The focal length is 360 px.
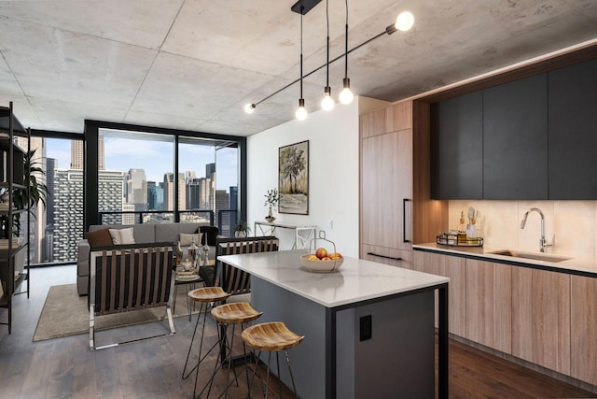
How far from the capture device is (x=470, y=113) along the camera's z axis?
3490mm

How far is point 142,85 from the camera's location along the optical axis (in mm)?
4176

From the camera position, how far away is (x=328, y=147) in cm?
500

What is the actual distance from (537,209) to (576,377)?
4.54ft

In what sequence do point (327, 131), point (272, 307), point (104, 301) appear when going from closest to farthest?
point (272, 307)
point (104, 301)
point (327, 131)

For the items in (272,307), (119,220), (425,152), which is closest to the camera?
(272,307)

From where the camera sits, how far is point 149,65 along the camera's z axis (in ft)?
11.7

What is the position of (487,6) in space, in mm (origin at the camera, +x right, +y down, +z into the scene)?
(1281, -1310, 2436)

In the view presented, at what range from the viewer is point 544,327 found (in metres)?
2.62

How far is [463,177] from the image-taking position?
3564mm

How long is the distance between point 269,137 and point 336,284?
4.95 metres

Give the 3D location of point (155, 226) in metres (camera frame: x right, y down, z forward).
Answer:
(-2.44, 0.46, 6.13)

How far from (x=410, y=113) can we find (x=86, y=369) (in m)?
3.64

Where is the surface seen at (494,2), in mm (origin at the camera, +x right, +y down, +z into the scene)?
(1309, -1313, 2395)

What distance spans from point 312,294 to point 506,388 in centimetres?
175

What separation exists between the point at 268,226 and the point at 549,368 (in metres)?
4.70

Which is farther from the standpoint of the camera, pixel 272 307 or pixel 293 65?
pixel 293 65

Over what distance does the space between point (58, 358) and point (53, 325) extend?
0.88 m

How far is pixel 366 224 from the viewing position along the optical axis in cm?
430

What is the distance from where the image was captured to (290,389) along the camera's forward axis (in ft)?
8.00

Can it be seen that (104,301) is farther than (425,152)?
No

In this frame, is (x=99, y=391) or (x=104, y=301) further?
(x=104, y=301)

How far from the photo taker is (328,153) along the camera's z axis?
16.4 feet
